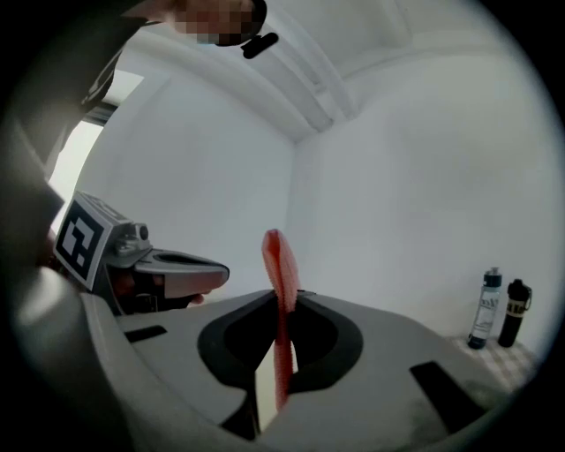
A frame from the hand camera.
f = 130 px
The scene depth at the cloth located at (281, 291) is 9.0 cm.
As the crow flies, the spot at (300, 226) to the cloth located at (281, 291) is 72.4 cm.
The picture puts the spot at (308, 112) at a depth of 72.8 cm.
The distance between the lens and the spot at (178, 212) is 48.7 cm.
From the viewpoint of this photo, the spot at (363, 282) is 49.6 cm away.
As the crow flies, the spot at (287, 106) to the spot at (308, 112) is 14.7 cm.
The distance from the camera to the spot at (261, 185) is 79.4 cm.
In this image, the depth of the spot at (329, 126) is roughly 79.4 cm.
